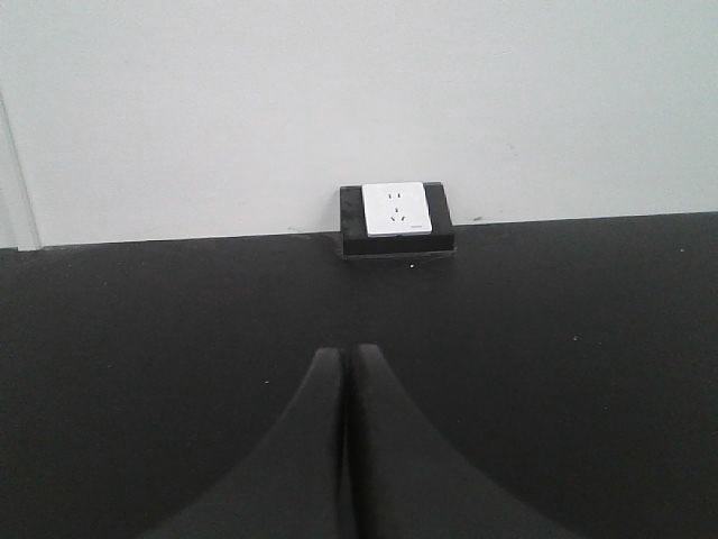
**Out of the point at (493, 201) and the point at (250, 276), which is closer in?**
point at (250, 276)

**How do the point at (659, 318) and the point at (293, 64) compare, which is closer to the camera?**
point at (659, 318)

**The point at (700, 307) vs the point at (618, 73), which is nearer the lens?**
point at (700, 307)

